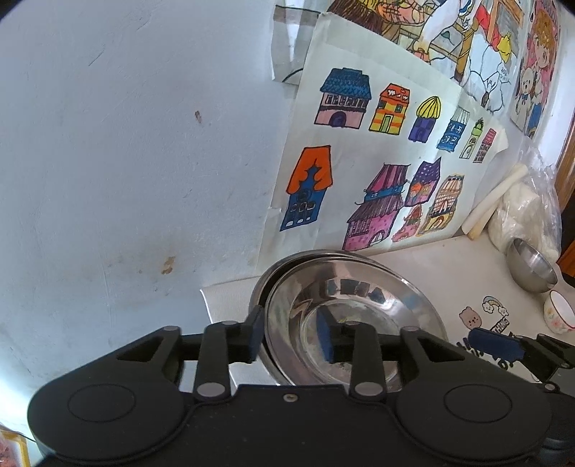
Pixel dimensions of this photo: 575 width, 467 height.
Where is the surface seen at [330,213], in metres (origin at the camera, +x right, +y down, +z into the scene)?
(0.038, -0.033, 0.254)

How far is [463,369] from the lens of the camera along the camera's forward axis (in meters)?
0.061

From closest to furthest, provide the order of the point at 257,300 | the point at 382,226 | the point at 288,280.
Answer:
the point at 257,300
the point at 288,280
the point at 382,226

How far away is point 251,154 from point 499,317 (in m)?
0.371

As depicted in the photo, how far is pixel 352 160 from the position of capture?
0.727 ft

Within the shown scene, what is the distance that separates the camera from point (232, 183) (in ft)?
0.620

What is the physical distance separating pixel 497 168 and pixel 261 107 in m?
0.457

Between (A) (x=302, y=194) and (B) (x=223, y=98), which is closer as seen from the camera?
(B) (x=223, y=98)

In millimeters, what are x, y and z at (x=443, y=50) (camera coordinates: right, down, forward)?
(147, -190, 173)

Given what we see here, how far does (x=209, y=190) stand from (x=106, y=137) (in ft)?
0.276

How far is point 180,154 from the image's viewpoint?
0.516ft

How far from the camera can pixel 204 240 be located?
0.692ft

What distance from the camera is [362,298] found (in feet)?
0.727

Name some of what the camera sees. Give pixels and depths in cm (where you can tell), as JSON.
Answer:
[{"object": "plastic bag", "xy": [528, 212]}, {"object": "steel bowl", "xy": [532, 266]}, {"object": "small white patterned bowl", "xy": [559, 316]}, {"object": "shiny steel plate", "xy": [359, 302], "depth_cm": 21.8}]

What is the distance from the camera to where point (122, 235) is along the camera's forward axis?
17.3 centimetres

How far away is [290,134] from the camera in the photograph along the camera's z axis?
181 mm

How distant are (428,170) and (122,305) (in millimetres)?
355

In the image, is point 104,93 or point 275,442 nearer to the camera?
point 275,442
